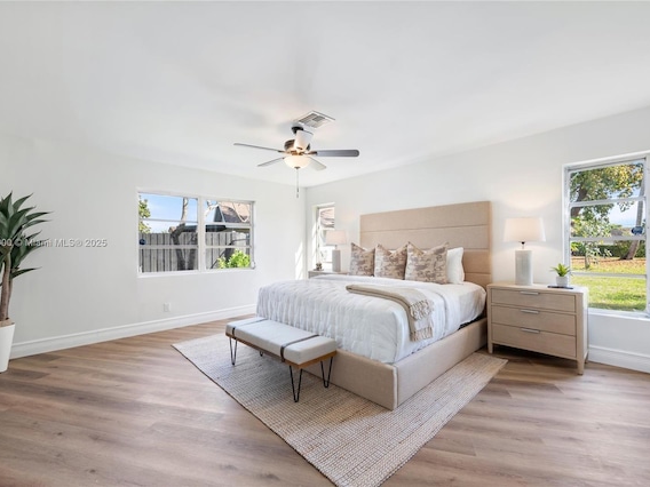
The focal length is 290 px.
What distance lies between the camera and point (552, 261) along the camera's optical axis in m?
3.28

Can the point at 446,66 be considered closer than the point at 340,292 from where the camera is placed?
Yes

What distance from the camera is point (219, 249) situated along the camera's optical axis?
5086 mm

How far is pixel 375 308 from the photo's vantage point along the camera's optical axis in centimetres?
231

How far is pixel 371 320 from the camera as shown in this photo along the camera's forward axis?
89.9 inches

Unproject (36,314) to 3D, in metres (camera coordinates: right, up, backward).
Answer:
(-3.28, -0.81, -3.36)

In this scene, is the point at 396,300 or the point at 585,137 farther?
the point at 585,137

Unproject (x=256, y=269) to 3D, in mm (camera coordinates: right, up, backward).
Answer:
(-1245, -473, -5404)

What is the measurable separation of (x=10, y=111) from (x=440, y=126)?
4.16m

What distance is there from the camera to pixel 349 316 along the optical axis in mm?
2440

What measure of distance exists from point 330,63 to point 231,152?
2342 millimetres

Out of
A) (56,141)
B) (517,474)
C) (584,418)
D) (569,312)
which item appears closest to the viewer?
(517,474)

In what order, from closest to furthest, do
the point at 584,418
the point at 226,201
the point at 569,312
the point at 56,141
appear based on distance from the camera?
the point at 584,418 < the point at 569,312 < the point at 56,141 < the point at 226,201

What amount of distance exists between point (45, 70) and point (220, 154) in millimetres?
2038

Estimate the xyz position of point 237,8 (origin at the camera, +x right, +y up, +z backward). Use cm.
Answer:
(-47, 125, -157)

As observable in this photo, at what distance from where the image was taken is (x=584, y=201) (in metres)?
3.19

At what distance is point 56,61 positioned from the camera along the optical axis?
2016 millimetres

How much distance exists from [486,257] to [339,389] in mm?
2489

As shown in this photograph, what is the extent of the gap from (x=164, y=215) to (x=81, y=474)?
356 centimetres

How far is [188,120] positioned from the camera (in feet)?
9.74

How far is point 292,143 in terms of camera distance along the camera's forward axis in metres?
2.94

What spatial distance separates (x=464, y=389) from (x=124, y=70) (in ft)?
11.7
